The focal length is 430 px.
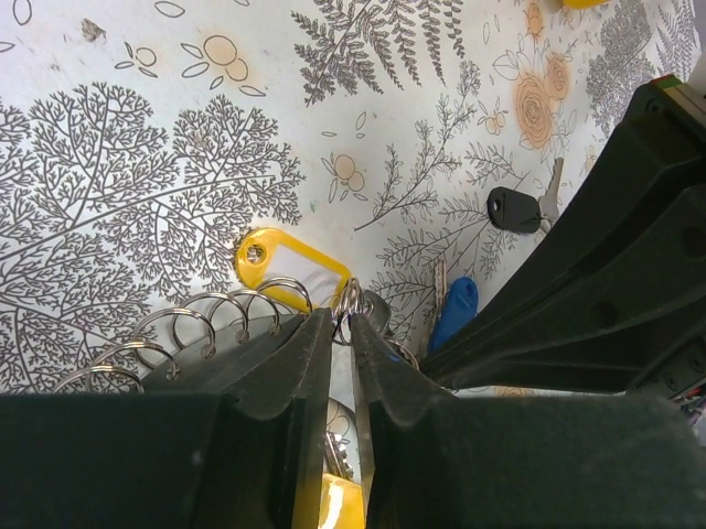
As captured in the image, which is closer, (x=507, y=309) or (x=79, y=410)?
(x=79, y=410)

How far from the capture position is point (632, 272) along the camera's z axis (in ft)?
0.39

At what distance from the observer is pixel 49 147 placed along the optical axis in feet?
0.37

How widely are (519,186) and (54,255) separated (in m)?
0.23

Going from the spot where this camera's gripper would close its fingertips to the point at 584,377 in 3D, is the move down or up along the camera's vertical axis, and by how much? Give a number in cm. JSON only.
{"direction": "down", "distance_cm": 2.5}

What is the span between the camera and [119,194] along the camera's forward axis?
0.12 m

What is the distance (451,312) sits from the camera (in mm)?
201

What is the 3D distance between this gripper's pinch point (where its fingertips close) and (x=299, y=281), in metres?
0.02

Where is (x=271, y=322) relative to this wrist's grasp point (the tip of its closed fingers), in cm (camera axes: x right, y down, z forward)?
(-2.4, 0.1, 0.1)

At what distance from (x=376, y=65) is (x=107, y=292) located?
5.39 inches

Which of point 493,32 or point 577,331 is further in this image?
point 493,32

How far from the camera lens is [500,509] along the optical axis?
1.13 inches

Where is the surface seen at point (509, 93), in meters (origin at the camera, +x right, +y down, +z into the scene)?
(0.093, -0.099, 0.242)

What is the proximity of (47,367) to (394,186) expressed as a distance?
0.14 meters

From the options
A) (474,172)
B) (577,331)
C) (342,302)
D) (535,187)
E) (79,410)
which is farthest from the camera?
(535,187)

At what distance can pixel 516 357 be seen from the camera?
160mm

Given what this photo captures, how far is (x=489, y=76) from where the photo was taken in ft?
0.76

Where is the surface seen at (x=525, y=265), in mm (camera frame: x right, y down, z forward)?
(64, -1, 152)

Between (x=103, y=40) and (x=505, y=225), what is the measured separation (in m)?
0.20

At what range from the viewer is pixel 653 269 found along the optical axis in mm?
113

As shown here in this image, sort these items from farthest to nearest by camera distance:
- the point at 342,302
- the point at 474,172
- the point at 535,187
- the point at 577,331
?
the point at 535,187 → the point at 474,172 → the point at 342,302 → the point at 577,331

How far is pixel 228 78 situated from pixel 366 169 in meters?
0.06

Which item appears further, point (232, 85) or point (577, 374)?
point (577, 374)

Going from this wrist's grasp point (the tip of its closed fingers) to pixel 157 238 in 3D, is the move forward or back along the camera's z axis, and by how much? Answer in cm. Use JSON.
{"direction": "back", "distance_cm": 2.1}

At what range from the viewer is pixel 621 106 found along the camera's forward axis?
33.8 centimetres

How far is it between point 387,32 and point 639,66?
11.73 inches

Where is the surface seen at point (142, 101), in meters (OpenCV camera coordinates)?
(-0.059, -0.049, 0.126)
